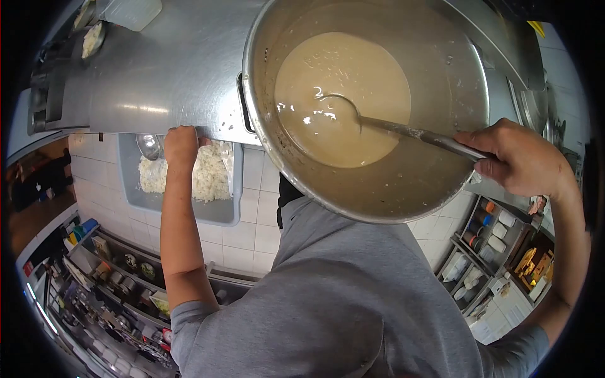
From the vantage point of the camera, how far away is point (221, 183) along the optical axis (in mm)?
767

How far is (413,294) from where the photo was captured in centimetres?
19.7

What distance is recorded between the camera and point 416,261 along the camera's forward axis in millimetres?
233

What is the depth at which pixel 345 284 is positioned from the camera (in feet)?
0.71

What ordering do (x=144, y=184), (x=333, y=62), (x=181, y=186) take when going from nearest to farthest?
(x=181, y=186) → (x=333, y=62) → (x=144, y=184)

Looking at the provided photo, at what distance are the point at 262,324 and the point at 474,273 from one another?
257.2 centimetres

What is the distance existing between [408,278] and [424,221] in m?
1.93

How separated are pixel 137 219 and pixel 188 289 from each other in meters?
2.10

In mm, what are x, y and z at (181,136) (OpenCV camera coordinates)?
(-276, -114, 366)

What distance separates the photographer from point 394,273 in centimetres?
23.7

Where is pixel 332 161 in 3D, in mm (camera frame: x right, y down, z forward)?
(72, -61, 471)

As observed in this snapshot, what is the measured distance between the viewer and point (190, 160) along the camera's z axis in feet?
1.22

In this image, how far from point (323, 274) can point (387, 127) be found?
27.8 cm

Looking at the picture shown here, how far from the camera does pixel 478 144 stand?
0.16 meters

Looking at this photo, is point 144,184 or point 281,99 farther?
point 144,184

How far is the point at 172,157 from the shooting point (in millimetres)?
348

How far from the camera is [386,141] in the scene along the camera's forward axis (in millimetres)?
446

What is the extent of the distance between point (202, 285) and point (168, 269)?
0.250ft

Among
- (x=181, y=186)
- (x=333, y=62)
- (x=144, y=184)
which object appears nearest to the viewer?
(x=181, y=186)

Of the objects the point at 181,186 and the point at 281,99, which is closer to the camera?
the point at 181,186

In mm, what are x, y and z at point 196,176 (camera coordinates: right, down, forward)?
(-444, -42, 725)

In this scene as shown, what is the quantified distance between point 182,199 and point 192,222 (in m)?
0.05
